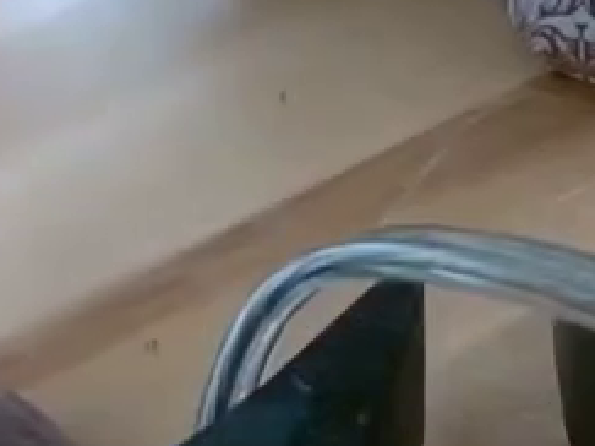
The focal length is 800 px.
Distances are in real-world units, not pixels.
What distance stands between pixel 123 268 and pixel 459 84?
7.8cm

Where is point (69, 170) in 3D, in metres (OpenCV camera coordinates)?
(-0.050, -0.012, 0.182)

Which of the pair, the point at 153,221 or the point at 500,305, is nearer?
the point at 500,305

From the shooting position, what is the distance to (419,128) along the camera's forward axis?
0.160m

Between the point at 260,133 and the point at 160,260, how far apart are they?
0.034 metres

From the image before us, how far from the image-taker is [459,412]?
0.426 ft

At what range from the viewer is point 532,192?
0.477 ft

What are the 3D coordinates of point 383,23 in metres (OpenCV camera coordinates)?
(0.020, -0.046, 0.177)

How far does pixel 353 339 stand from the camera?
0.266 feet

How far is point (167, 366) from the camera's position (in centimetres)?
15.0

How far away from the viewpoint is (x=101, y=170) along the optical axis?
179 millimetres

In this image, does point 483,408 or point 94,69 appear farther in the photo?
point 94,69

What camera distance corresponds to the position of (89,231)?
0.172 metres

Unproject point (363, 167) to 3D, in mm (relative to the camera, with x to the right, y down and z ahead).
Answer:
(14, -11, 159)

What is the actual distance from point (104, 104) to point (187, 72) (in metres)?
0.021

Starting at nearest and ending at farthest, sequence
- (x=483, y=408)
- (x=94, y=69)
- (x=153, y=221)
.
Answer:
(x=483, y=408) → (x=153, y=221) → (x=94, y=69)

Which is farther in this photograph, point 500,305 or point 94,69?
point 94,69

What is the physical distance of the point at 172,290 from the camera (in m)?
0.158

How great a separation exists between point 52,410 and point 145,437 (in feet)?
0.065

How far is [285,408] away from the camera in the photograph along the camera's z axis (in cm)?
6.8

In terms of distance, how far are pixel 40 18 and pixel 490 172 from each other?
0.423ft

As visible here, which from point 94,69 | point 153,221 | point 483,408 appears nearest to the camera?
point 483,408
